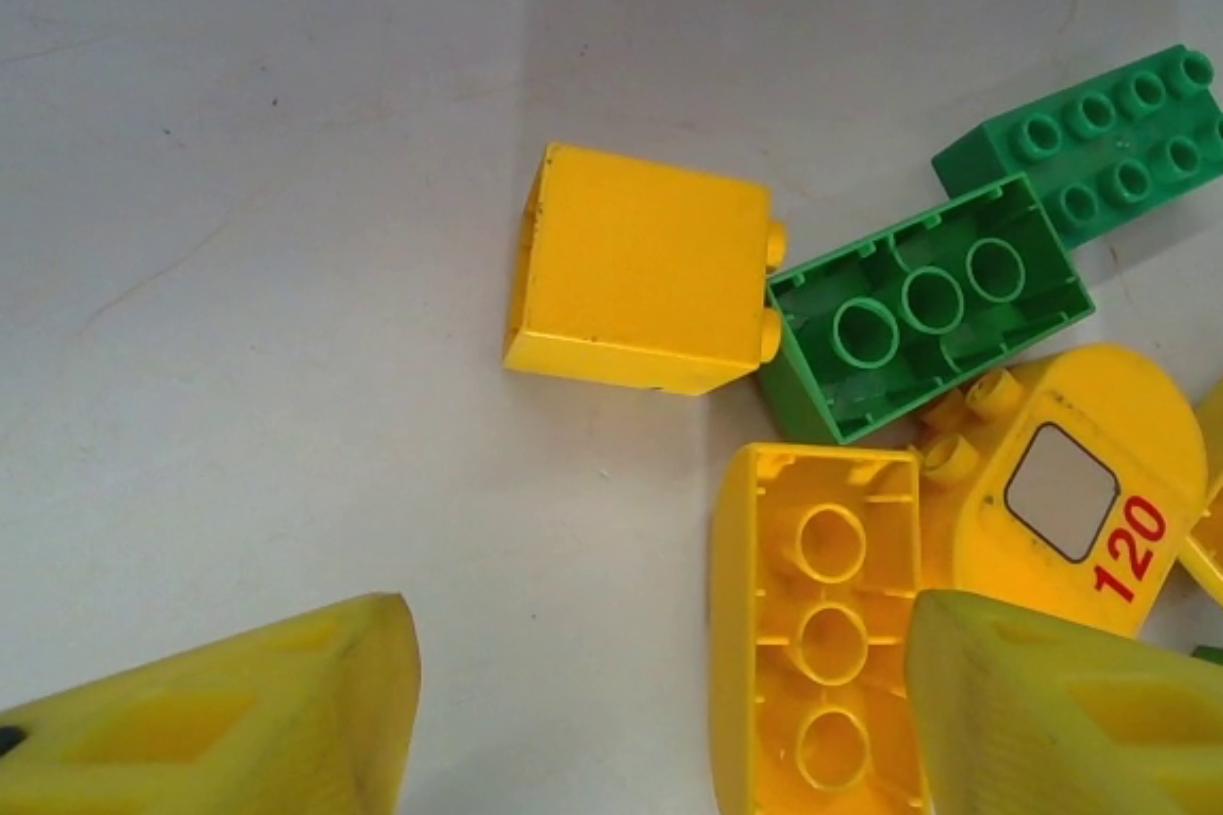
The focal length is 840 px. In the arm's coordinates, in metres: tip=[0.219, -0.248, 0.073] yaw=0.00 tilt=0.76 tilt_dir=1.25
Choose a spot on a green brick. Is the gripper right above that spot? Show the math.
Green brick: at (1130, 139)
Spot straight below the gripper: (568, 607)
Offset right in the image ≈ 0.118 m
Offset up in the image ≈ 0.095 m
Image right, in the arm's axes = (cos(yaw), sin(yaw)) = (cos(0.00), sin(0.00)) = (1.000, 0.000)
Image up, in the arm's axes = (-sin(yaw), cos(yaw)) = (0.000, 1.000)
Move = offset right * image right + offset up * image up = 0.118 * (1.000, 0.000) + 0.095 * (0.000, 1.000) = (0.118, 0.095) m
Goal = tip + move = (0.219, -0.248) + (0.118, 0.095) = (0.337, -0.153) m
Length of the move = sqrt(0.118^2 + 0.095^2) = 0.151 m
Lined up (within 0.02 m)? 0.151 >= 0.02, so no
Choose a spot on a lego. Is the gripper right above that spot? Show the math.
Lego: at (928, 303)
Spot straight below the gripper: (568, 607)
Offset right in the image ≈ 0.066 m
Offset up in the image ≈ 0.055 m
Image right, in the arm's axes = (cos(yaw), sin(yaw)) = (cos(0.00), sin(0.00)) = (1.000, 0.000)
Image up, in the arm's axes = (-sin(yaw), cos(yaw)) = (0.000, 1.000)
Move = offset right * image right + offset up * image up = 0.066 * (1.000, 0.000) + 0.055 * (0.000, 1.000) = (0.066, 0.055) m
Goal = tip + move = (0.219, -0.248) + (0.066, 0.055) = (0.285, -0.193) m
Length of the move = sqrt(0.066^2 + 0.055^2) = 0.086 m
Lined up (within 0.02 m)? 0.086 >= 0.02, so no
